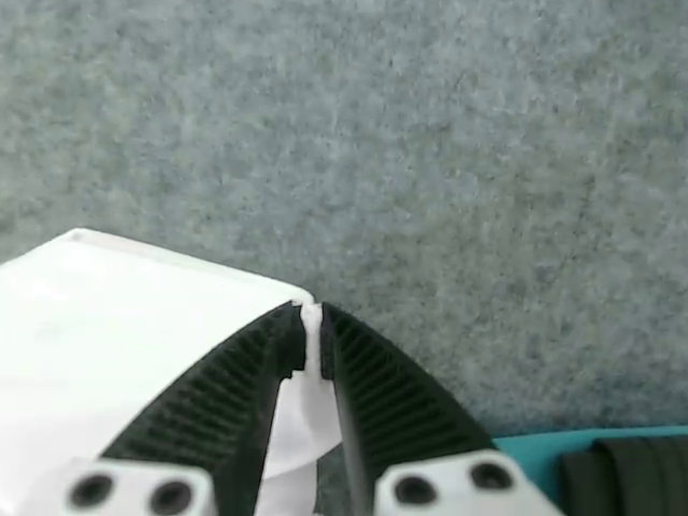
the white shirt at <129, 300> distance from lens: 12.8 centimetres
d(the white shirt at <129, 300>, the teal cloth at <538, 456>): 11.6 centimetres
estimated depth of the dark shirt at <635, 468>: 12.0 centimetres
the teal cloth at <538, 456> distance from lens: 13.2 centimetres
